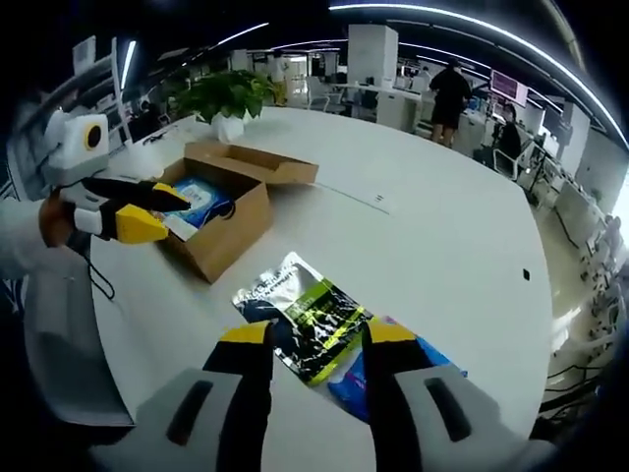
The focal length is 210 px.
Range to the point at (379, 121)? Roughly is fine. 106 inches.
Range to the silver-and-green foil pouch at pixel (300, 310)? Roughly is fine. 10 inches.
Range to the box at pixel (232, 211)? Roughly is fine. 10 inches.
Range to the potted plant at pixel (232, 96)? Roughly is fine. 22 inches.
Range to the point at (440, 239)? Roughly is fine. 13 inches.
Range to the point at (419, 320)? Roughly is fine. 9 inches.
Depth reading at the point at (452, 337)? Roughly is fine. 8 inches.
